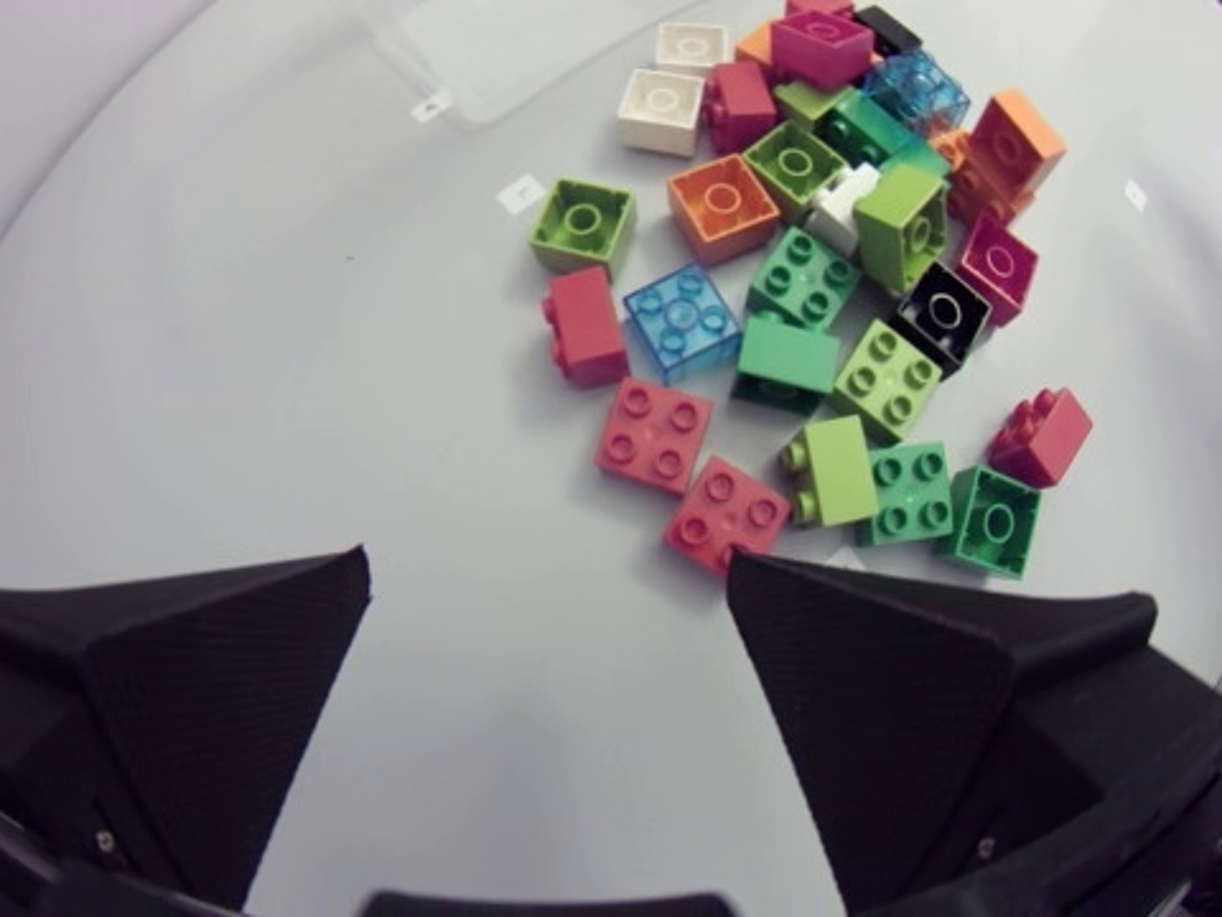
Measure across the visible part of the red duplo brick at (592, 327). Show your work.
Real span ~ 2.1 cm
Edges: (554, 337), (616, 321)
Apparent span = sqrt((616 - 554)**2 + (337 - 321)**2) = 64 px
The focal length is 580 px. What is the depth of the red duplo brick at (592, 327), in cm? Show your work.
Distance from the camera = focal length * real span / apparent span = 580 * 2.1 / 64 = 19.0 cm
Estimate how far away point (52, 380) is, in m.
0.301
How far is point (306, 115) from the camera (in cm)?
28.9
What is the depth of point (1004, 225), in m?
0.167
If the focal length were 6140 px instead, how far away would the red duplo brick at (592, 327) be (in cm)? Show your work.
Distance from the camera = focal length * real span / apparent span = 6140 * 2.1 / 64 = 201.5 cm
